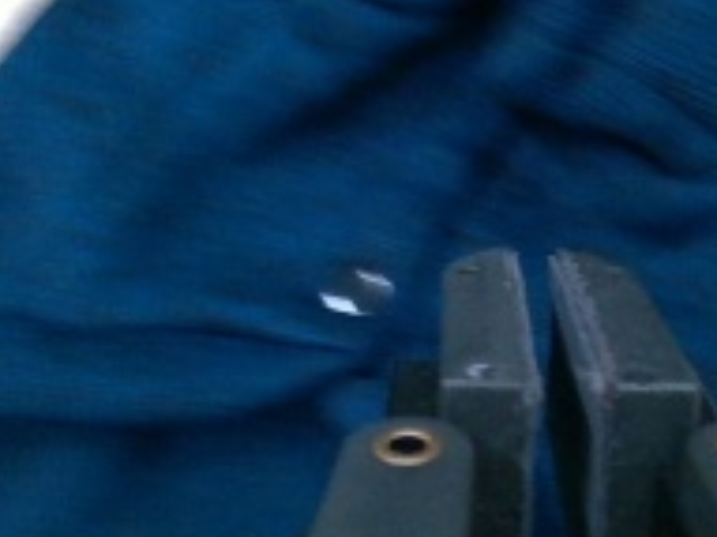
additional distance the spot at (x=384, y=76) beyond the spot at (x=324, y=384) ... 2.7 cm
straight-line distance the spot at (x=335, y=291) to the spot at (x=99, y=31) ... 8.6 cm
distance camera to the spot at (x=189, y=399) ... 14.9 cm
